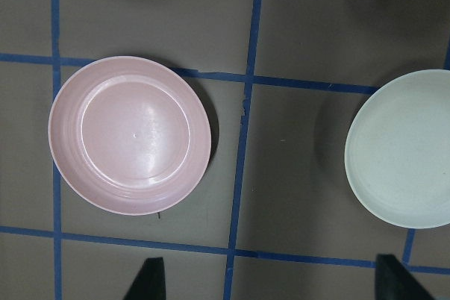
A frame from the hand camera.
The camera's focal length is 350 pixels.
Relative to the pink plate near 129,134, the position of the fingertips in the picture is lower.
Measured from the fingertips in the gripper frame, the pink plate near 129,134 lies 16.0 centimetres to the left, 3.0 centimetres up and 29.7 centimetres forward.
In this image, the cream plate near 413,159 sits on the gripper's right.
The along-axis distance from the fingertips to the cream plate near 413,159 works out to 29.1 centimetres.
